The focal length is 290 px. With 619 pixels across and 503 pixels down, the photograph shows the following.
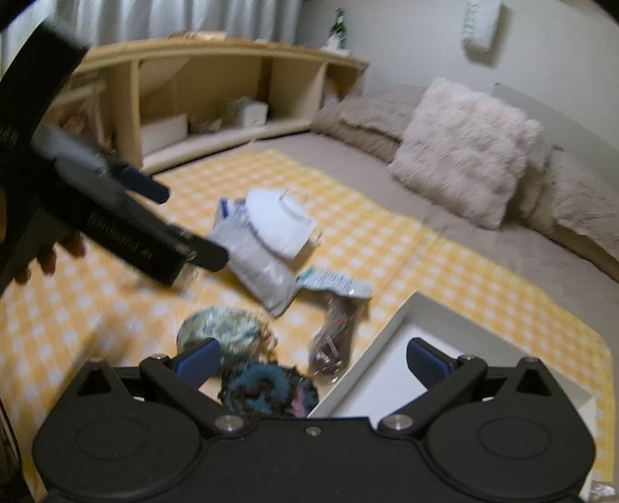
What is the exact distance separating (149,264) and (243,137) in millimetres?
748

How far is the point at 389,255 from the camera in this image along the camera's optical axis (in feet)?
1.579

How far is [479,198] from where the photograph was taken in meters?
0.611

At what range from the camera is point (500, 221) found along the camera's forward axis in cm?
62.2

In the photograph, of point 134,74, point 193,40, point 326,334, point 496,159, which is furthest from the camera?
point 496,159

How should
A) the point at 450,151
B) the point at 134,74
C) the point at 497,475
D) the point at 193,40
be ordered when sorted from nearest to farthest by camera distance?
the point at 497,475
the point at 134,74
the point at 193,40
the point at 450,151

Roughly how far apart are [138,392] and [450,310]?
1.092 feet

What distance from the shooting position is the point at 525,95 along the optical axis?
743 millimetres

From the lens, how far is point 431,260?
489 mm

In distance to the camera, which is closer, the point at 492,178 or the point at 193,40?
the point at 193,40

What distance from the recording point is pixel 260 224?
0.405m

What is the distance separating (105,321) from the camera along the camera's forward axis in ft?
0.878

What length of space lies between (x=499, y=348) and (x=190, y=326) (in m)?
0.356

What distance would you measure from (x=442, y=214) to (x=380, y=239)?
248 mm

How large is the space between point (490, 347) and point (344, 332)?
18.7 cm

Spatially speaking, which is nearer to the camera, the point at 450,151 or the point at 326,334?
the point at 326,334

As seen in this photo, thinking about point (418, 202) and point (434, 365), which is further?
point (418, 202)

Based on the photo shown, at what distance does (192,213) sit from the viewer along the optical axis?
46.3 centimetres

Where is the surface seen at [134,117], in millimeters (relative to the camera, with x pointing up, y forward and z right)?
(305, 434, -368)

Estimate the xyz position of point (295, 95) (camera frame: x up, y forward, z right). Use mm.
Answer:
(661, 957, -83)

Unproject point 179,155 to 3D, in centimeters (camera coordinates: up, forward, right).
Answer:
(27.2, 59.5, -33.0)

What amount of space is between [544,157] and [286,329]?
3.294 ft

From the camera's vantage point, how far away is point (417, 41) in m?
0.869
